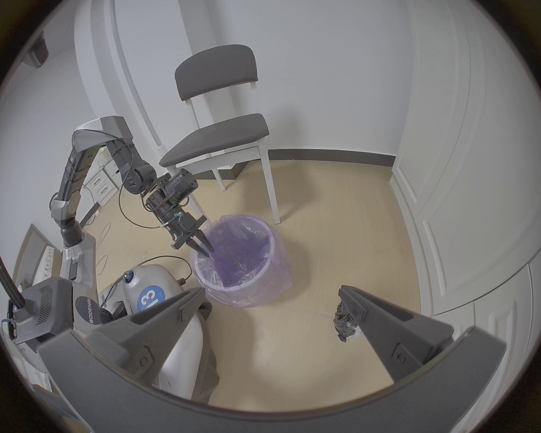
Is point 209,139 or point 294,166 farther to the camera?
point 294,166

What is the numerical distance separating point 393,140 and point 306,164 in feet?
2.142

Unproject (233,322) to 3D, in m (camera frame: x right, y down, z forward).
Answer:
(-0.132, 0.379, 0.445)

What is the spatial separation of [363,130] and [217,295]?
115.5cm

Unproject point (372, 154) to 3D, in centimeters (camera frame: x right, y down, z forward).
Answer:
(73.0, -44.9, 86.7)

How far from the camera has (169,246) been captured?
728 millimetres

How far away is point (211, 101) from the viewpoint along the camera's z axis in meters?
0.681

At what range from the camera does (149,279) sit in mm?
329

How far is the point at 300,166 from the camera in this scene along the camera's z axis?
1.019 metres

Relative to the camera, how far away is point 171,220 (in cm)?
29.5

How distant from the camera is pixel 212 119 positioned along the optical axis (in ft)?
2.379

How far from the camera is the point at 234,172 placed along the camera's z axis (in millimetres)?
1019

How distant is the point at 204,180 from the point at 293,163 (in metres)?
0.736

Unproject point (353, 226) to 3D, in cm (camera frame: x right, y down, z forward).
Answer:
(38.6, 4.5, 62.4)

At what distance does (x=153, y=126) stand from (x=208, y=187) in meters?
0.678

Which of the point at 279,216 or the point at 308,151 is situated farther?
the point at 308,151

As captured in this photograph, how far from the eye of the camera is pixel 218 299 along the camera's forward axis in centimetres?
32.4

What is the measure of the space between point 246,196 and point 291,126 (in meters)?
0.588

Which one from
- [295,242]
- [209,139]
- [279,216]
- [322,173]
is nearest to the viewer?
[209,139]

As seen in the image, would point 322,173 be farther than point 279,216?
Yes

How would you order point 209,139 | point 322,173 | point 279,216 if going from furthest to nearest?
1. point 322,173
2. point 279,216
3. point 209,139

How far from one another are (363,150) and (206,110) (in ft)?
3.447

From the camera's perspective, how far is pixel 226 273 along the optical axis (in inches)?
15.92
